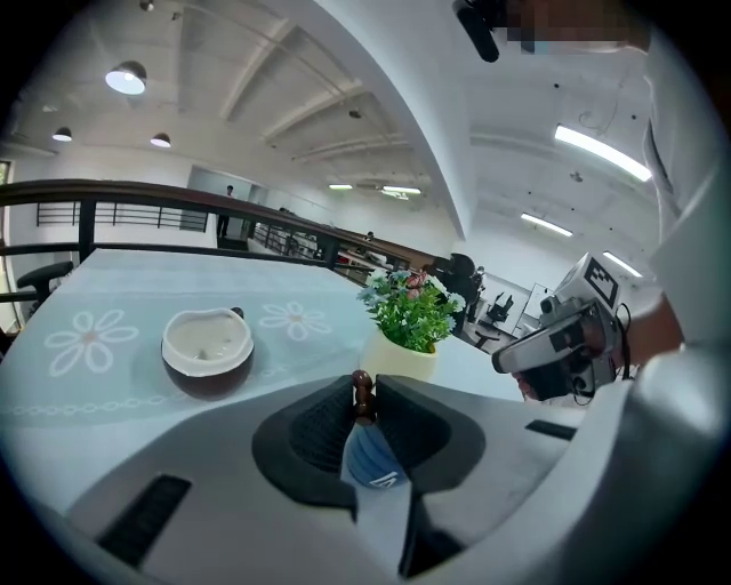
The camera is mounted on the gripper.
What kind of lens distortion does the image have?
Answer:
Strong fisheye distortion
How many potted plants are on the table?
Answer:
Just one
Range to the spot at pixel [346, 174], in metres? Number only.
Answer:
5.20
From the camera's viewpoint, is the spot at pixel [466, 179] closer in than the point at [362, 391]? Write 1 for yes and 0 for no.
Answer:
0
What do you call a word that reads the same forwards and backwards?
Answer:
It is called a palindrome.
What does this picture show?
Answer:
A gripper holds a small item with a brown knobbed end over a cloth-covered table with a brown and white bowl and a potted plant, in a large white room.
